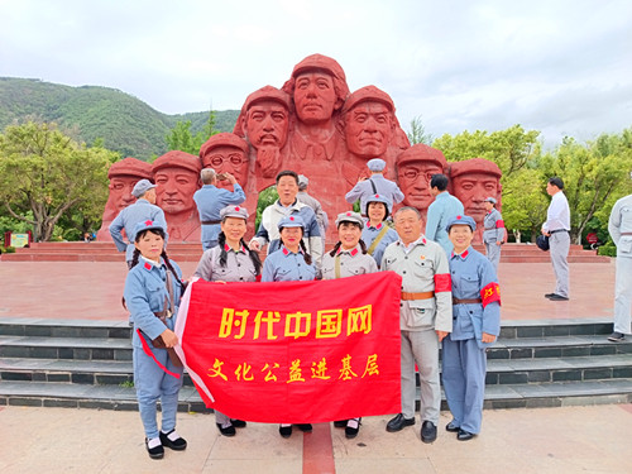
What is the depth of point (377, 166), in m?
4.960
